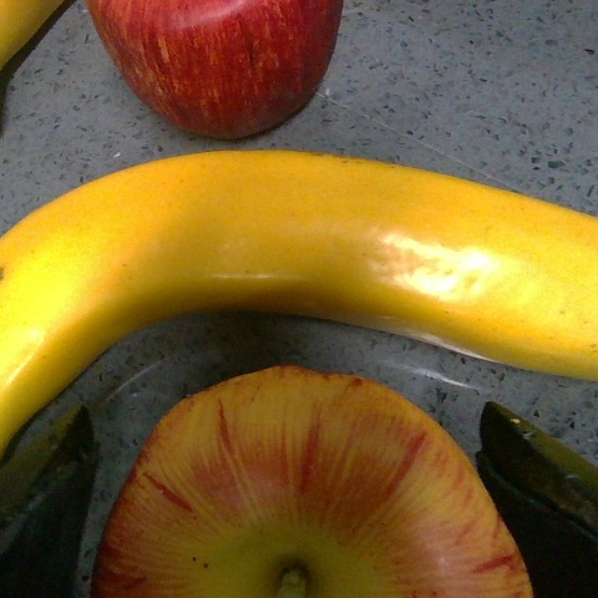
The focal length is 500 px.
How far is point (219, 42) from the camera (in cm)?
10.9
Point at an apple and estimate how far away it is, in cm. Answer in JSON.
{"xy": [308, 500], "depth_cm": 6.9}
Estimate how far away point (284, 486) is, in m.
0.069
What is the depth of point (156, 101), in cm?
13.3
